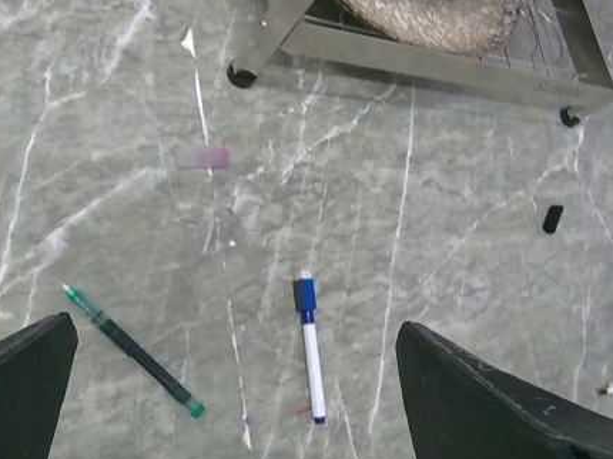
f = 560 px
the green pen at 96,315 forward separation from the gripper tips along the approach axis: 11.6 centimetres
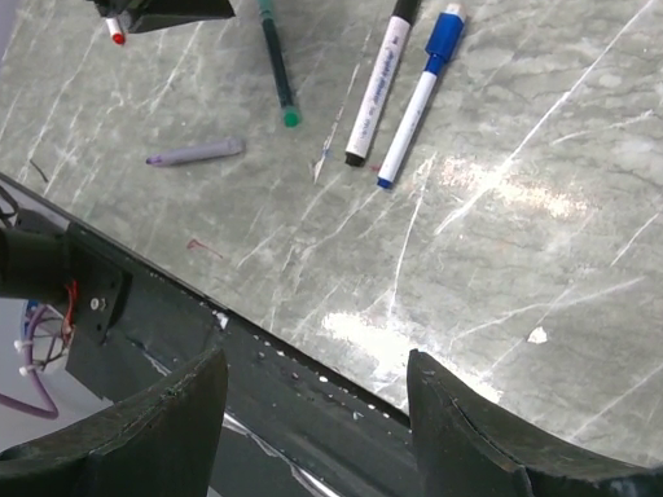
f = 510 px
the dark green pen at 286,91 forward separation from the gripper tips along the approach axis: 26.1 centimetres
